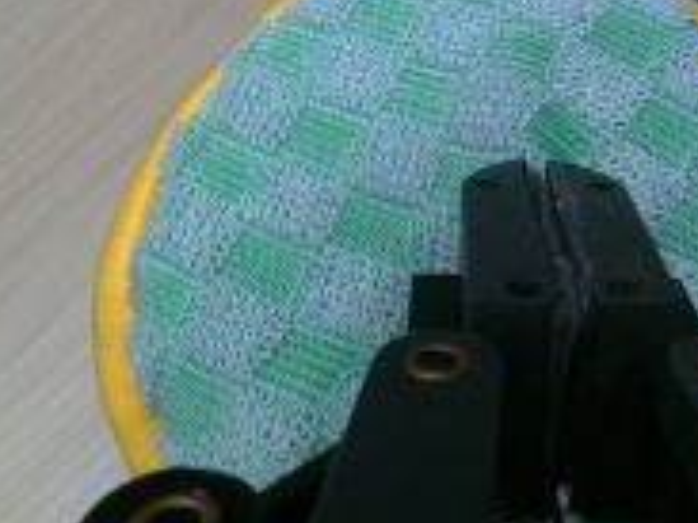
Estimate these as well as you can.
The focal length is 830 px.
What's the range from the camera to pixel (x=74, y=112)? Answer: 31.6 cm
distance from camera to pixel (x=535, y=414)? Answer: 8.2 cm
Estimate how far from the lens pixel (x=547, y=318) is. Answer: 8.0 cm
I'd like the distance from the camera to pixel (x=490, y=20). Answer: 15.0 cm
depth of pixel (x=17, y=421) Answer: 28.1 cm
